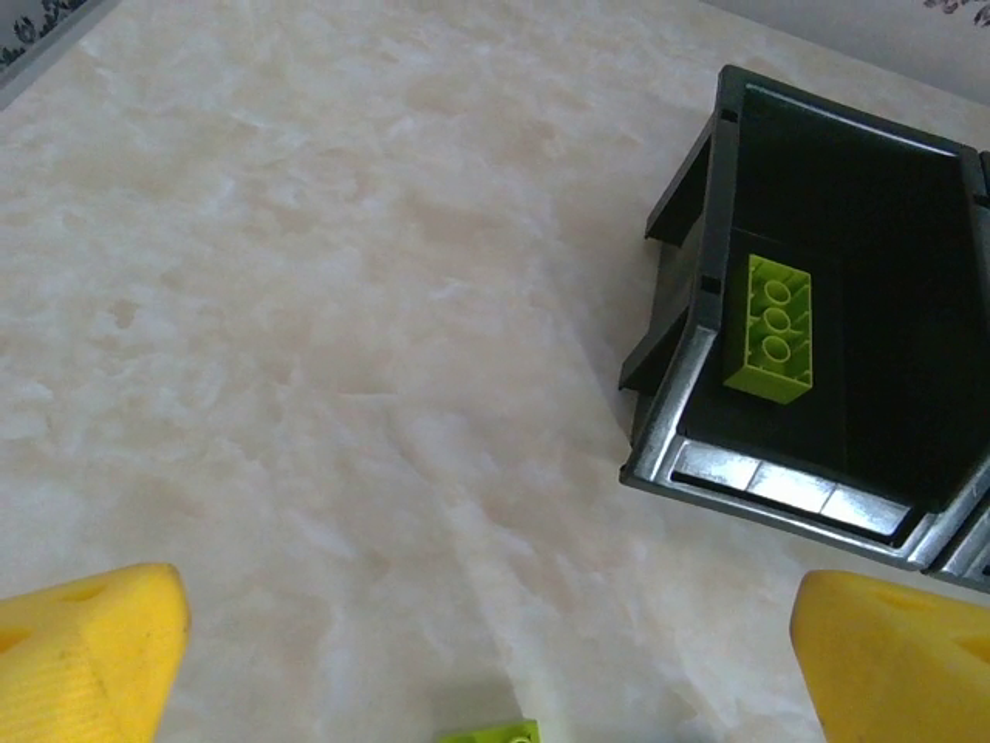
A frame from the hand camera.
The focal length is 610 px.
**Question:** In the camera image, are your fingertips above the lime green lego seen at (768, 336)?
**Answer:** no

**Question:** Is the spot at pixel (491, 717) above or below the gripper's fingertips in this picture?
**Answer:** below

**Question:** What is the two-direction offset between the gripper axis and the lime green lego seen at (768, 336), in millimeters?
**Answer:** 123 to the right; 30 down

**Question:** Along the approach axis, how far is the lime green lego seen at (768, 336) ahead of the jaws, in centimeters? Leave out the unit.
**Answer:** 18.0

